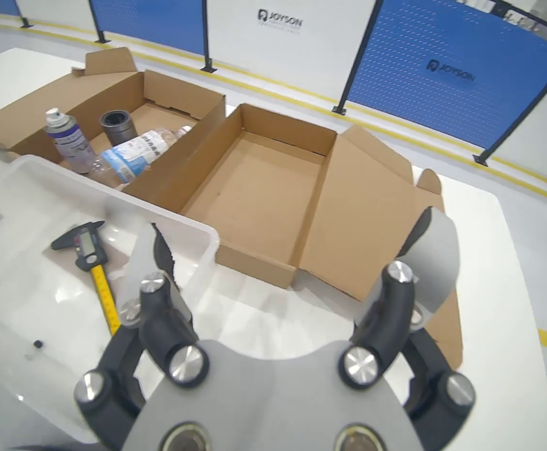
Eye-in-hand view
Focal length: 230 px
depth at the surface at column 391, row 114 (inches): 85.3
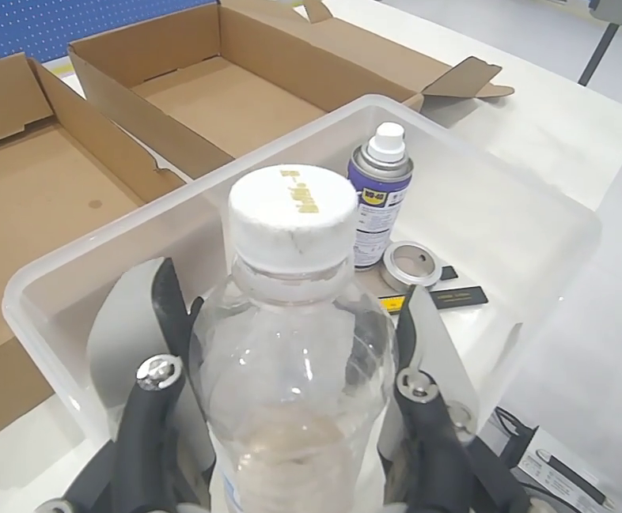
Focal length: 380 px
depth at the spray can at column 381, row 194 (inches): 10.2
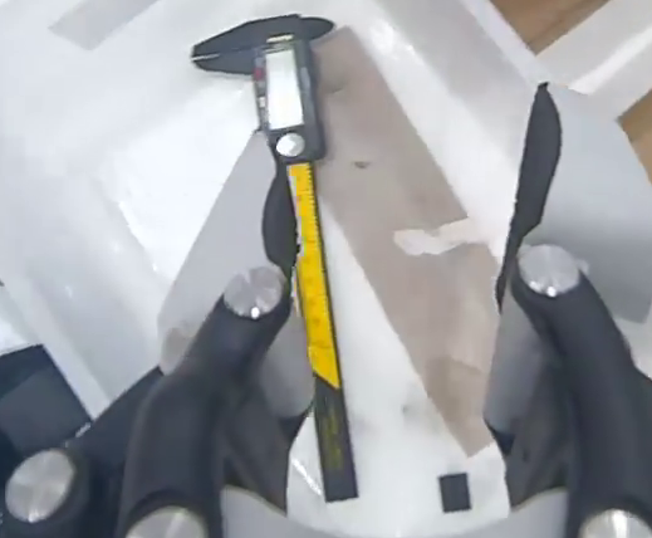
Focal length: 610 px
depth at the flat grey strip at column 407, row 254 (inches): 11.8
